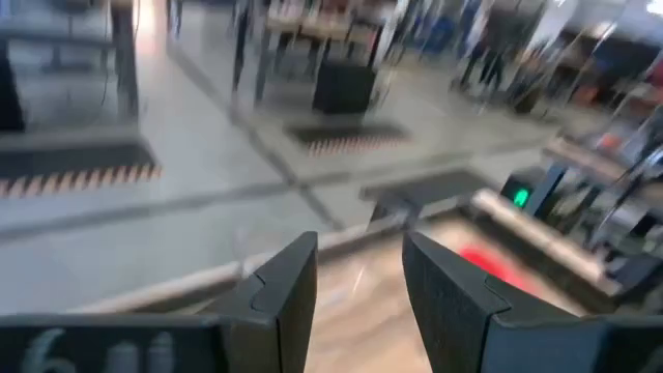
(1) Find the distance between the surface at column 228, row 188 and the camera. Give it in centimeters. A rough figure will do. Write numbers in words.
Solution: Two hundred nine centimetres.
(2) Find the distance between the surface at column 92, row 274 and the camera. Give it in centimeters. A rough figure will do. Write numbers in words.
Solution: One hundred thirty-eight centimetres.
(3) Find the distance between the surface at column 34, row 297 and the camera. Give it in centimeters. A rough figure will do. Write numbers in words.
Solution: One hundred twenty-four centimetres.
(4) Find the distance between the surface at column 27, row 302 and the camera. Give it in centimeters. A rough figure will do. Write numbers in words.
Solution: One hundred twenty-two centimetres.
